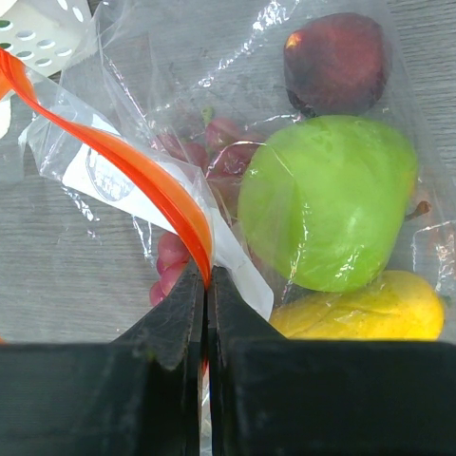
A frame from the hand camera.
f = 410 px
Input: is the apple at pixel <328, 184> over 10 cm wide
Write 1 for yes and 0 for no.
Output: 0
Input: Estimate depth: the apple at pixel <328, 184>.
Output: 15.8 cm
